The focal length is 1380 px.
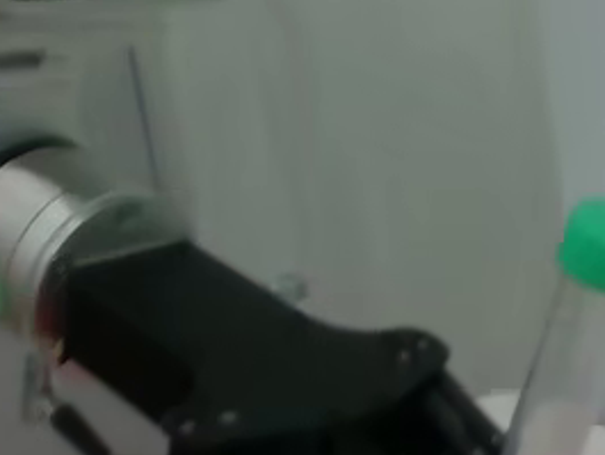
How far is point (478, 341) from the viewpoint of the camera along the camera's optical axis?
44.35 inches

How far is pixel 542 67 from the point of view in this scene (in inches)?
36.07

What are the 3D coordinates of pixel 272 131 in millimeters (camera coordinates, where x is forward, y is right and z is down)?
(1383, -30, -96)

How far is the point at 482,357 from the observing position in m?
1.13

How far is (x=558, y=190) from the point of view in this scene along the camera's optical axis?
37.23 inches

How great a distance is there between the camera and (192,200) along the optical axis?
1.63 meters

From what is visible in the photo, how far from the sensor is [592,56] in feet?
2.75

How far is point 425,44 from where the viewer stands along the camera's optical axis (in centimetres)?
108.5

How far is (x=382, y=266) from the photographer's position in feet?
4.10

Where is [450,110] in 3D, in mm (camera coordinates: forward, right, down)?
(1079, 117, -91)

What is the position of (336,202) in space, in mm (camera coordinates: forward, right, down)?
(1295, 32, -23)

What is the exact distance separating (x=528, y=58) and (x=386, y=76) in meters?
0.20

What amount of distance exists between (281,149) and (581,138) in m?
0.54

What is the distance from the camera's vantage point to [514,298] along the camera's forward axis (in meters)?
1.06
